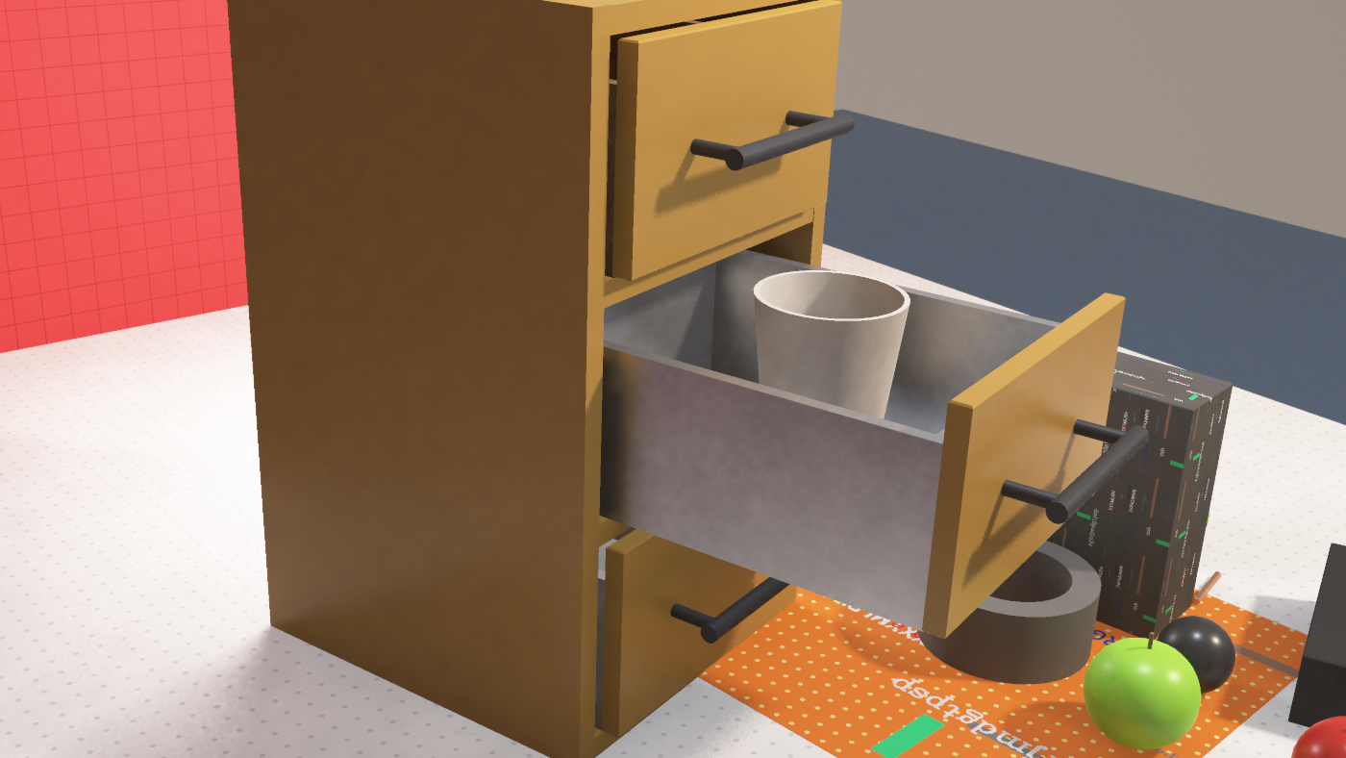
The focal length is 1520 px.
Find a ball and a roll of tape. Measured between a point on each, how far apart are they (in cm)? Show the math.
Ball: at (1202, 648), depth ≈ 91.8 cm
Roll of tape: at (1029, 627), depth ≈ 93.0 cm
Difference in the image plane ≈ 10.2 cm
Depth difference = 93.0 - 91.8 = 1.2 cm
Straight-line distance = sqrt(difference in the image plane^2 + depth difference^2) = sqrt(10.2^2 + 1.2^2) = 10.3 cm
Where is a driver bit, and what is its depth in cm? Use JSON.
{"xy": [1207, 588], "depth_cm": 105.8}
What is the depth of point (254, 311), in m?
0.893
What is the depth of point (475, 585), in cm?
85.1
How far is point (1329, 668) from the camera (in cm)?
89.6
